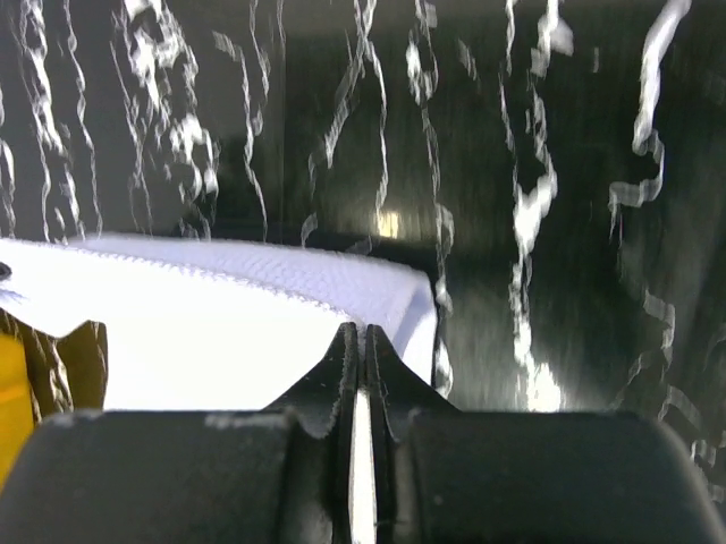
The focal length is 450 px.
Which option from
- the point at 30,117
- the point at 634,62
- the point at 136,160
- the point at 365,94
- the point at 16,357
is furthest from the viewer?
the point at 16,357

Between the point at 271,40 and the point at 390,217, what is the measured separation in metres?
0.108

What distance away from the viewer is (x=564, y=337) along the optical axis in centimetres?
19.3

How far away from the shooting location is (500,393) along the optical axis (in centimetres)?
21.0

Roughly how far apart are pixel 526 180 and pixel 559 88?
0.037 meters

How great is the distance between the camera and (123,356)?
31.5cm

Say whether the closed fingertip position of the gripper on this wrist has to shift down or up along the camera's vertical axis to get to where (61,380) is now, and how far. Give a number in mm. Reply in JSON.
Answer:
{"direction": "down", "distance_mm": 65}

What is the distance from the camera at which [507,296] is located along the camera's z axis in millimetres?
199

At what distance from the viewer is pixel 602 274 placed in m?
0.182

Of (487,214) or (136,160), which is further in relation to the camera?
(136,160)

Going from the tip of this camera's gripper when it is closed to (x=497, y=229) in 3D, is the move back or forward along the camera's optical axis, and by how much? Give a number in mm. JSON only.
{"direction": "forward", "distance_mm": 46}

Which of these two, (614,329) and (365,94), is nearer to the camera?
(614,329)

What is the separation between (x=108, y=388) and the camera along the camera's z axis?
33.3 cm

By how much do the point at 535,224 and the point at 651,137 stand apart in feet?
0.170

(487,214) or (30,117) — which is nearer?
(487,214)

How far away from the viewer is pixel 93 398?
0.347 m

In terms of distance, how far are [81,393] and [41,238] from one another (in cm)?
12.6

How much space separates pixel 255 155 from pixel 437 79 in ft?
0.340

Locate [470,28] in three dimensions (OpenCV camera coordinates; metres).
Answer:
(0.043, -0.103, 0.183)

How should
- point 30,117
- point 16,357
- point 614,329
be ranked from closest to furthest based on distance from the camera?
point 614,329
point 30,117
point 16,357

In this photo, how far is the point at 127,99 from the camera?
0.878ft

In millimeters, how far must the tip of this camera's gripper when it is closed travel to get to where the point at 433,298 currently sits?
74

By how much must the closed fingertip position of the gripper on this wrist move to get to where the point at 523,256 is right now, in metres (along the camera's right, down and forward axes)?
(0.070, -0.028, 0.044)

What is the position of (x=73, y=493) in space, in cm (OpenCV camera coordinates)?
(-2.0, 1.5, 3.0)

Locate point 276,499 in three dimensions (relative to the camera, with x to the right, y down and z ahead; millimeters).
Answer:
(-7, 16, 32)

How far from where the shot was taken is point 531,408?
20.5 cm

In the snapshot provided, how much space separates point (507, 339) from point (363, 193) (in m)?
0.097
